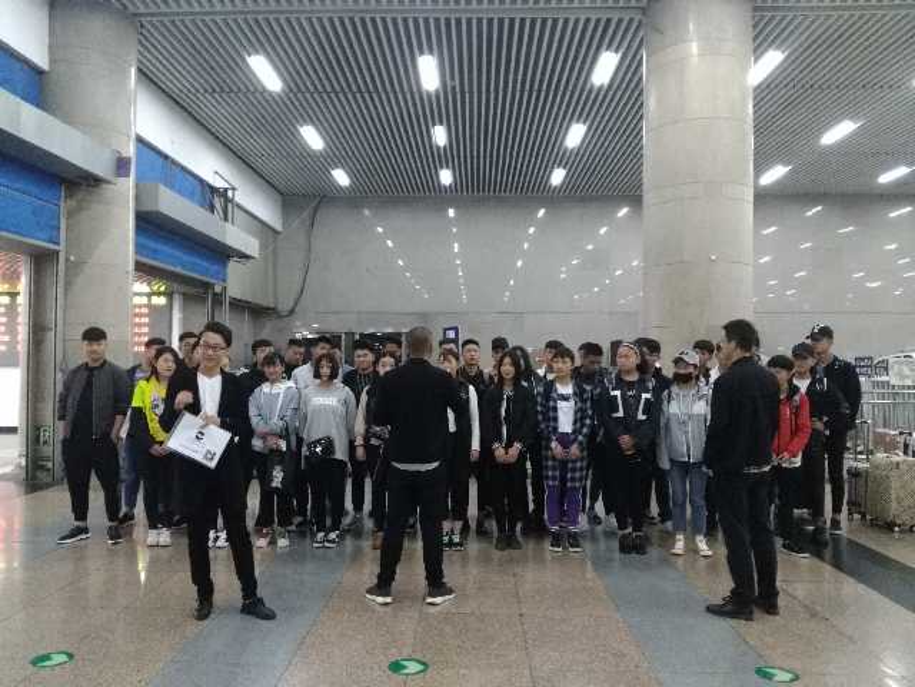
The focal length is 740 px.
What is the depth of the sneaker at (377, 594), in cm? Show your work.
Opposite edges: (365, 594), (392, 594)
Actual size parallel to the image plane ≈ 17.3 cm
Size in the image = 392 - 365 = 27 px
Depth = focal length · actual size / size in the image = 740 · 17.3 / 27 = 474.1 cm
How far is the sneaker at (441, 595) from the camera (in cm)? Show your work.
Opposite edges: (424, 600), (454, 590)
Actual size parallel to the image plane ≈ 20.1 cm
Size in the image = √((454 - 424)² + (600 - 590)²) = 32 px
Depth = focal length · actual size / size in the image = 740 · 20.1 / 32 = 464.8 cm
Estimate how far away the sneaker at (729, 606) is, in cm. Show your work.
Opposite edges: (705, 606), (754, 612)
Actual size parallel to the image plane ≈ 29.3 cm
Size in the image = √((754 - 705)² + (612 - 606)²) = 49 px
Depth = focal length · actual size / size in the image = 740 · 29.3 / 49 = 442.5 cm
